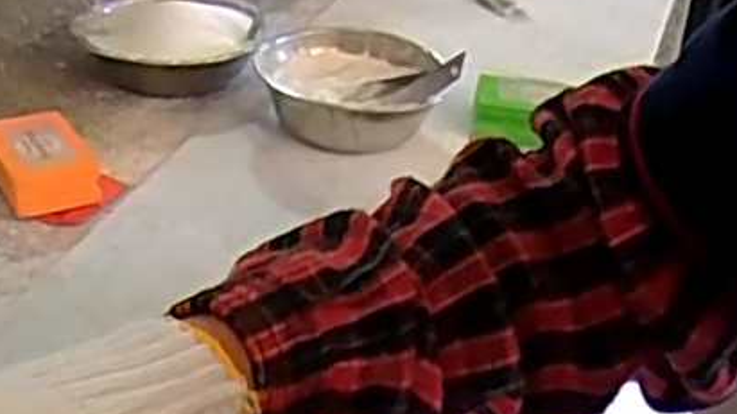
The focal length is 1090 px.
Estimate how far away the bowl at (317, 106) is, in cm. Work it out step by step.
Edge pixels: (253, 61), (442, 61)
True size ≈ 14.5 cm
Apparent size = 442 − 253 = 189 px
Depth = focal length × true size / apparent size = 1090 × 14.5 / 189 = 83.6 cm
